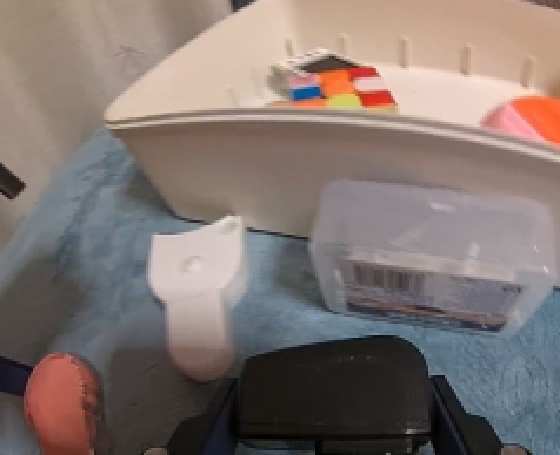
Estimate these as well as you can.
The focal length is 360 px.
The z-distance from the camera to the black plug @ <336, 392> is 3.6 in.
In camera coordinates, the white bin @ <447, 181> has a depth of 4.7 in.
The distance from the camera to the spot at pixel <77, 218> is 10.6 in.
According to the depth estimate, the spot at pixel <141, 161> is 7.4 in from the camera.
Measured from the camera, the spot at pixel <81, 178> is 12.3 in away.
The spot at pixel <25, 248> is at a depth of 10.5 in.
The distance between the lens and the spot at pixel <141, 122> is 6.3 in.
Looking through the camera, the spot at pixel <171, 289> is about 6.7 in away.
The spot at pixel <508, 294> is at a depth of 4.1 in.
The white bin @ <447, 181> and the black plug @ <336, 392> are 3.3 in apart.
